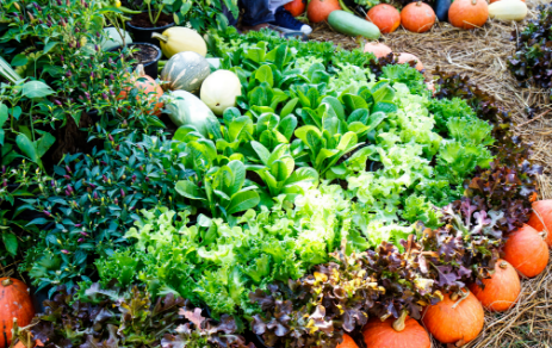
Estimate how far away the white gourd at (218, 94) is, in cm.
263.5
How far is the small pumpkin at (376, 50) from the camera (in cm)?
403.5
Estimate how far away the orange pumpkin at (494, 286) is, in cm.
216.8
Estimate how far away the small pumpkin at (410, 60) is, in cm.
385.2
